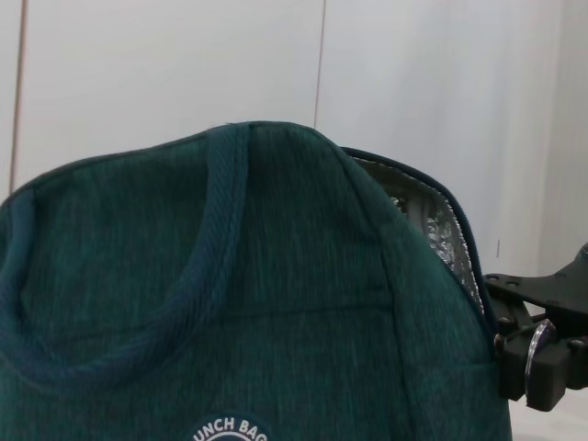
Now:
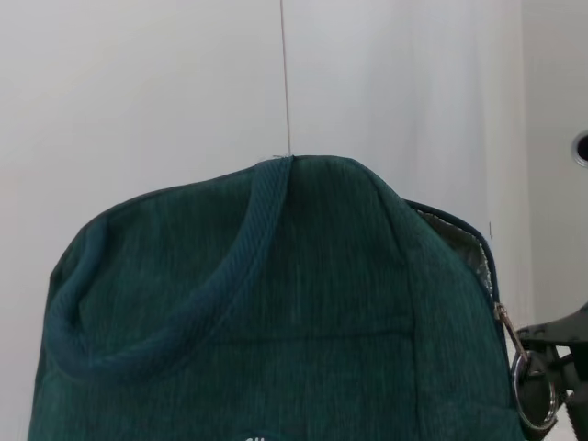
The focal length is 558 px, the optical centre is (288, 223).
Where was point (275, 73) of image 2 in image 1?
[303, 70]
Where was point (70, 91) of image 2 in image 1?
[109, 62]
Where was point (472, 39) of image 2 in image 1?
[502, 61]
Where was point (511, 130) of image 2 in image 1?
[530, 155]
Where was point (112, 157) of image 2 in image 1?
[139, 129]
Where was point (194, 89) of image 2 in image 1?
[224, 75]
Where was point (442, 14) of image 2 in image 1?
[475, 33]
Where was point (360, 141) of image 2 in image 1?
[378, 145]
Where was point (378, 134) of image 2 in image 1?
[396, 141]
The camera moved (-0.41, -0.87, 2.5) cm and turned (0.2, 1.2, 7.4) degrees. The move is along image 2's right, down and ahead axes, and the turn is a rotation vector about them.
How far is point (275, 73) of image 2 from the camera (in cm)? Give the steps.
In image 1: (303, 70)
Lens distortion: small
Without the rotation = (303, 70) rotated by (-0.2, -1.2, -7.4) degrees = (272, 72)
Disparity in x = 272 - 275 = -3 px, too small to triangulate
Estimated depth: about 66.3 cm
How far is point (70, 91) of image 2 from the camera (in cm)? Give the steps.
In image 1: (109, 62)
Lens distortion: small
Without the rotation = (109, 62) rotated by (-0.2, -1.2, -7.4) degrees = (77, 88)
Disparity in x = 77 - 70 = 7 px, too small to triangulate
Estimated depth: about 45.6 cm
